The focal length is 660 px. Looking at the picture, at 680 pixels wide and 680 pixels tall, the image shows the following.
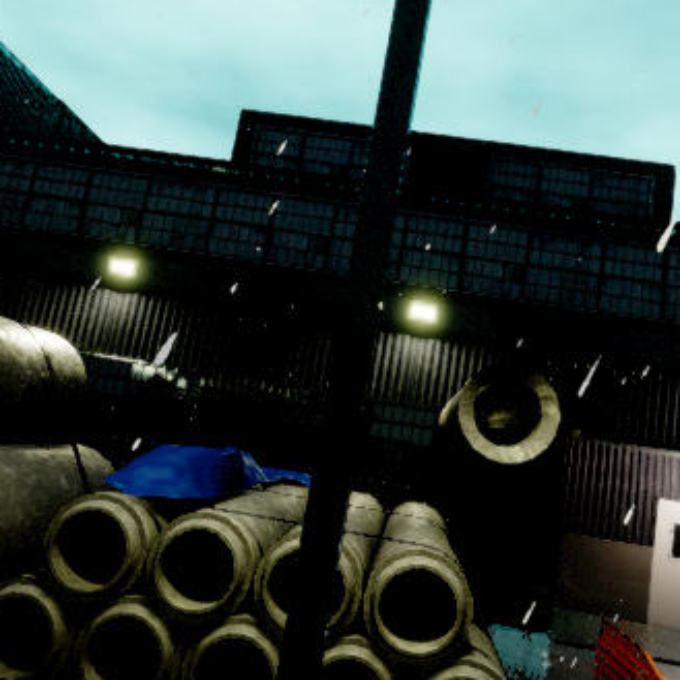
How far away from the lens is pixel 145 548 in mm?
6831

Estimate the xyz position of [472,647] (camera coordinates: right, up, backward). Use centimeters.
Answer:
(137, -310, -674)

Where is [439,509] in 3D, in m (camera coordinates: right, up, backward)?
(1.85, -3.05, -12.03)

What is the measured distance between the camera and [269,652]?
6451mm

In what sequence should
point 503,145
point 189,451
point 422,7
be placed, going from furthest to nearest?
1. point 503,145
2. point 189,451
3. point 422,7

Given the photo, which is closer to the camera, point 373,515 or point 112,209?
point 373,515

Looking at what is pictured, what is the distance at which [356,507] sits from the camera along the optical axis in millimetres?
9278

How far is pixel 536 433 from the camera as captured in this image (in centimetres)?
703

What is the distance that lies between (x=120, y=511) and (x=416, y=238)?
26.5 ft

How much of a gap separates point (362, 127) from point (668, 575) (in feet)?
40.5

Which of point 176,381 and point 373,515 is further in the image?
point 176,381

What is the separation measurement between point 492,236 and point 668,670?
8.02 metres

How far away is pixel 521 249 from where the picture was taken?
12706 millimetres

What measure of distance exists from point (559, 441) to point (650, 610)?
4.46 m

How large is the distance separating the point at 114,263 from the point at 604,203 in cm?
1129

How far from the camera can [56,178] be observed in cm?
1401

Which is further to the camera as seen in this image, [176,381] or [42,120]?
[42,120]

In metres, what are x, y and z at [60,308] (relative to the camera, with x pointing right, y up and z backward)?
(-5.43, 0.65, -13.41)

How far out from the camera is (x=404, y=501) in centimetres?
1212

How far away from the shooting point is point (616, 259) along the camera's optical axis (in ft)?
40.9

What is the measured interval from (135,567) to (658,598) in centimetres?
1108

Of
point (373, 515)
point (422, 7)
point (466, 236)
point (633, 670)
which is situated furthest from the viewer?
point (466, 236)

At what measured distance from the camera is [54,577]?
22.2 feet
